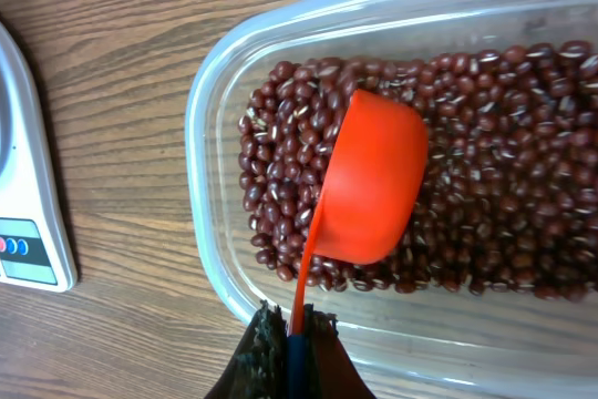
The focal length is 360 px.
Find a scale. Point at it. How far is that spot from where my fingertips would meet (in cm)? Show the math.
Where the fingertips would meet: at (300, 330), depth ~ 9.5 cm
Scale: at (10, 249), depth ~ 28.3 cm
Ahead = object depth - fingertip depth = 28.3 - 9.5 = 18.8 cm
Right of the fingertips ~ -23.1 cm
Down from the fingertips ~ 0.7 cm
Straight-line distance = sqrt(ahead**2 + right**2 + down**2) = sqrt(18.8**2 + (-23.1)**2 + 0.7**2) = 29.8 cm
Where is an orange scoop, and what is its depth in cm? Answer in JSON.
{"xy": [379, 156], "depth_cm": 11.1}
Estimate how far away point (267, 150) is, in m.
0.148
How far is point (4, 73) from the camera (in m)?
0.235
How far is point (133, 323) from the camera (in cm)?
27.3
